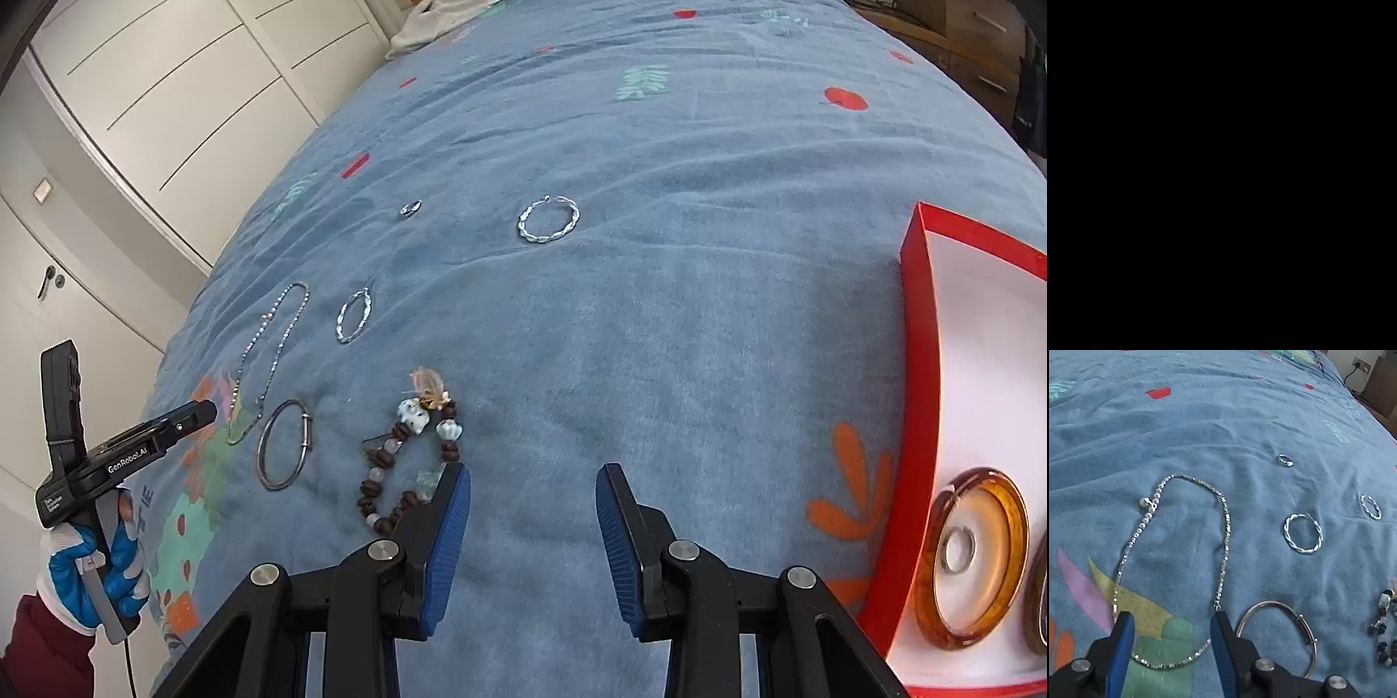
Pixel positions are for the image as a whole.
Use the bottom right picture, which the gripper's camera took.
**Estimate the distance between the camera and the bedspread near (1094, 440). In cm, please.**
22.7 centimeters

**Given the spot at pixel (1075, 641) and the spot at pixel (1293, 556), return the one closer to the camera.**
the spot at pixel (1075, 641)

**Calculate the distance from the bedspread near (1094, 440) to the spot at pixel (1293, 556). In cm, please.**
22.4 centimeters

